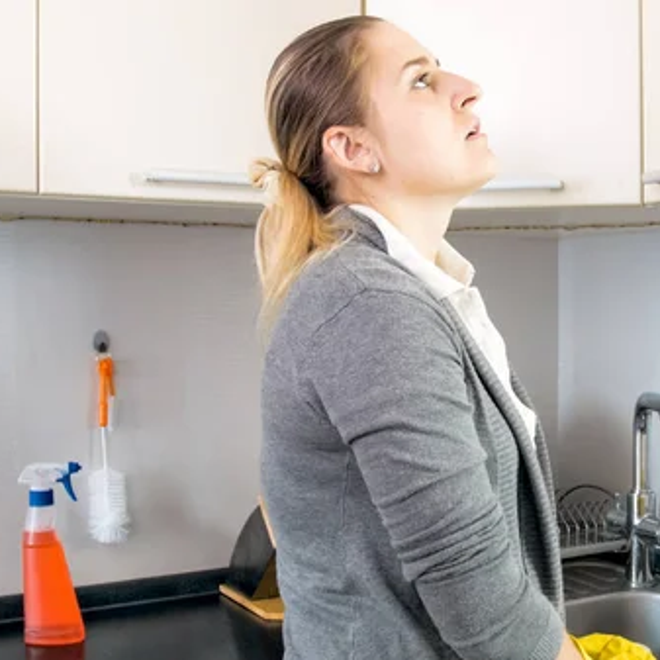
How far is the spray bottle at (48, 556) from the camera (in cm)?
168.8
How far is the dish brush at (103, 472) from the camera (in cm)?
182.4
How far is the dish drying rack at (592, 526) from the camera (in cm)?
213.3
